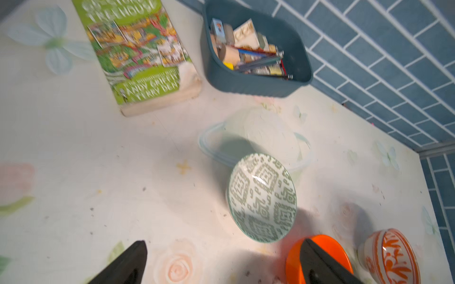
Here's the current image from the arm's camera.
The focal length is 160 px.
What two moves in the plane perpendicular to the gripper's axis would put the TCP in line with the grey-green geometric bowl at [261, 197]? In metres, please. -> Move the gripper 0.067 metres right and 0.102 metres down.
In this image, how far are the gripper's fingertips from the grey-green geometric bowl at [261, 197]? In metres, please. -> Close to 0.192 metres.
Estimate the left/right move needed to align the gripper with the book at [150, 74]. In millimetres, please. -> Approximately 110 millimetres left.
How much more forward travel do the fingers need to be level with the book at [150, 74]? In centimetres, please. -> 20.5 centimetres forward.
